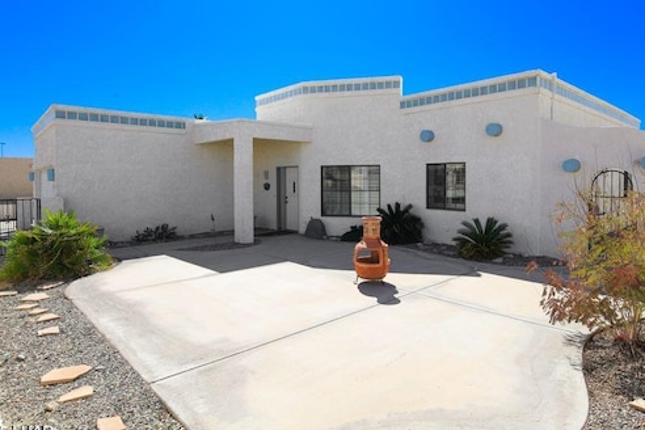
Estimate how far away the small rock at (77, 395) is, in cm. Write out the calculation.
Opposite edges: (56, 401), (93, 389)
Real size: about 34.6 cm
Size in pixels = sqrt((93 - 56)^2 + (401 - 389)^2) = 39 px
Focal length: about 380 px
Depth = focal length * real size / size in pixels = 380 * 34.6 / 39 = 337.1 cm
